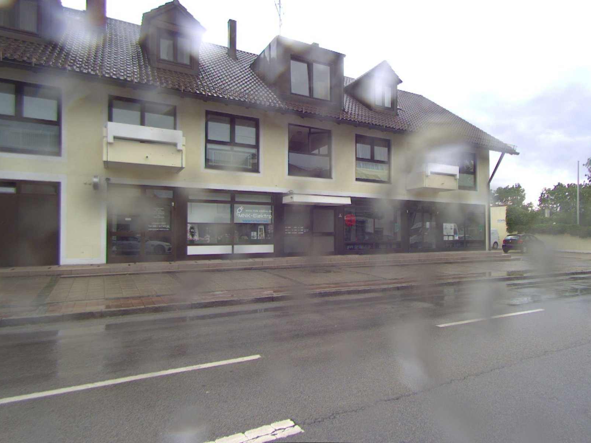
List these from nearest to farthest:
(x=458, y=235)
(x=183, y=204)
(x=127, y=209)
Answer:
1. (x=183, y=204)
2. (x=127, y=209)
3. (x=458, y=235)

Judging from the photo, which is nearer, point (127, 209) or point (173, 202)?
point (173, 202)

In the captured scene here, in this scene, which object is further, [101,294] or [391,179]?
[391,179]

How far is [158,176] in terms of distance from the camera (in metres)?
13.4

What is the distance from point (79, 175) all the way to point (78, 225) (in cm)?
157

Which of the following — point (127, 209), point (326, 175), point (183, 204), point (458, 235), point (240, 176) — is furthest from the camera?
point (458, 235)

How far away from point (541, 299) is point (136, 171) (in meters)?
12.6

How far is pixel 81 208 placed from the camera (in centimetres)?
1230

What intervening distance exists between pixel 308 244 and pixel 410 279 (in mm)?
5956

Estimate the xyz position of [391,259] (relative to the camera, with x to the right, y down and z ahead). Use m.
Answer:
(4.34, 1.63, 16.12)

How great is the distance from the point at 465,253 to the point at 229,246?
39.4 ft

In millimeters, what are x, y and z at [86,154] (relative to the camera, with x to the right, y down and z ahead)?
(-6883, -2140, 12374)

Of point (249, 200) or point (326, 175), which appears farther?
point (326, 175)

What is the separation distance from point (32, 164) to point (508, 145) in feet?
76.0

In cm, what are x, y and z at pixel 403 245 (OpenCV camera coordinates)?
(560, 119, 1851)

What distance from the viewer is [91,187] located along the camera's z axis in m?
12.4

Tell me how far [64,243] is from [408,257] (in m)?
13.4

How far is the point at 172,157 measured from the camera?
12355 millimetres

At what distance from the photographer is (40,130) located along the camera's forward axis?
1205 centimetres

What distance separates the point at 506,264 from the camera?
1568cm

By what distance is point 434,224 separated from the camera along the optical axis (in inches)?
767

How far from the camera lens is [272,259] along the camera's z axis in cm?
1390

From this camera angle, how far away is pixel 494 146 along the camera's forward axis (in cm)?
2058
